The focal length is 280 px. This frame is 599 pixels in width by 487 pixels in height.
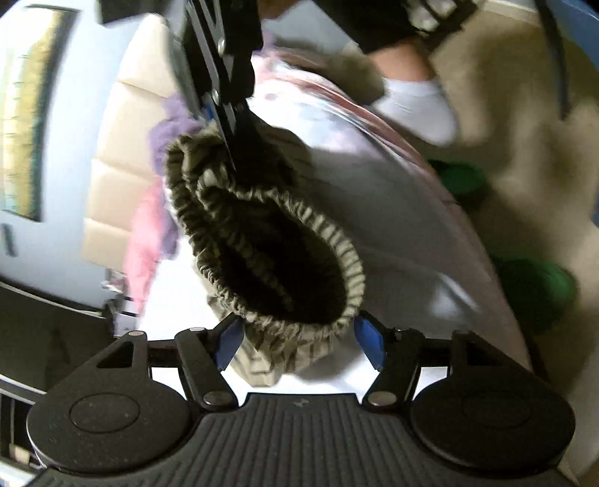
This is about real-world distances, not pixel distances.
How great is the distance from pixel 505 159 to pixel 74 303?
3.20 metres

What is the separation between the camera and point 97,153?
3.675 ft

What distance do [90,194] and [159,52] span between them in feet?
3.06

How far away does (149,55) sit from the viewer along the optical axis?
0.85 meters

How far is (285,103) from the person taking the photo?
42.2 cm

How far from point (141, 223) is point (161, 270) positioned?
0.971 feet

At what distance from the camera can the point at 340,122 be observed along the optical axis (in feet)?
1.05

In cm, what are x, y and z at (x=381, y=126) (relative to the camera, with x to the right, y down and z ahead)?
(10.8, -17.1, 34.2)

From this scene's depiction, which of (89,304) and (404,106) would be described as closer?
(404,106)

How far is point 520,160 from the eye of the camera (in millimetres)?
515

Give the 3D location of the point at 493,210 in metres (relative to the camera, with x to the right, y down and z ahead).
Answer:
(0.471, -0.101, 0.562)

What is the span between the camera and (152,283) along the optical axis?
1.24 m

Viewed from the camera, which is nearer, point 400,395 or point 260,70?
point 400,395

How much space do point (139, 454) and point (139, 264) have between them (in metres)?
1.42

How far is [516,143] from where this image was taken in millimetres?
526

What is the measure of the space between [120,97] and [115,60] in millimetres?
205

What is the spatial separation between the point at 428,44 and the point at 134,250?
1.63 meters

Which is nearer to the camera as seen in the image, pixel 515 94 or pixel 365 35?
pixel 365 35

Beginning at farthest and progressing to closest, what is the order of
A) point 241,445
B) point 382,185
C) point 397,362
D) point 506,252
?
point 506,252 > point 382,185 > point 397,362 > point 241,445

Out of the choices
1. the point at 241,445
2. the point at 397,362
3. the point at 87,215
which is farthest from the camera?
the point at 87,215

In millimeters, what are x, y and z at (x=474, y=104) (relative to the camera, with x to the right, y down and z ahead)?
(522, -447, 638)

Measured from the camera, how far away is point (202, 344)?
0.320 feet

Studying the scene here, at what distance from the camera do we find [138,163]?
1217 mm
